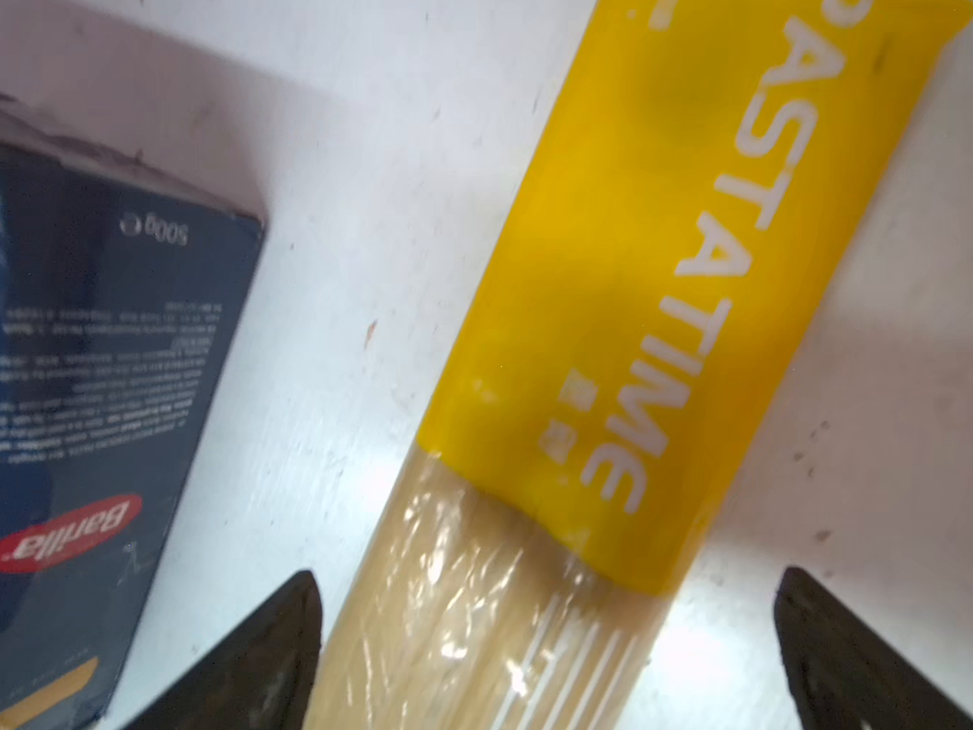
**Do you disagree or agree: the gripper isn't to the right of the yellow PASTATIME packet near <741, 89> in the wrist camera image.**
agree

**Moving sideways, through which edge could the box near <65, 271> leave the frame only after the longer trip: right or left?**
right

